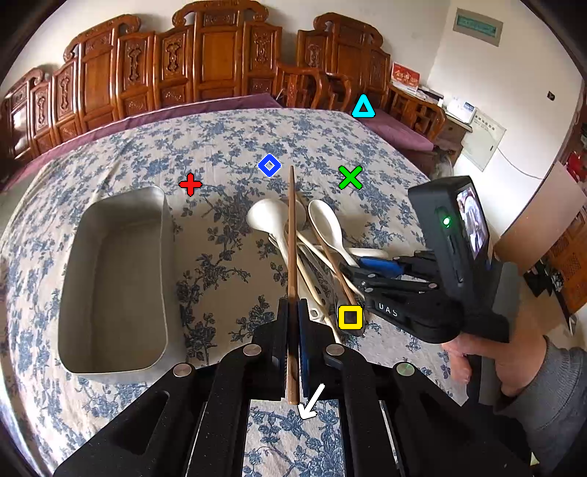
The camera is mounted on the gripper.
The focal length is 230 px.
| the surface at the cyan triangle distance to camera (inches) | 50 |
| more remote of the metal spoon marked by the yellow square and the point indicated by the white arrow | metal spoon marked by the yellow square |
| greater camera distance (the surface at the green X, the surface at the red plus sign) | surface at the green X |
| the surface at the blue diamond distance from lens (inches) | 15 |
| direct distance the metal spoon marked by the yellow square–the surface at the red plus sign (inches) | 12 |
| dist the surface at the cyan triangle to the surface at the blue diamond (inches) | 53 |
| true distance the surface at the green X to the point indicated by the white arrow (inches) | 15 |
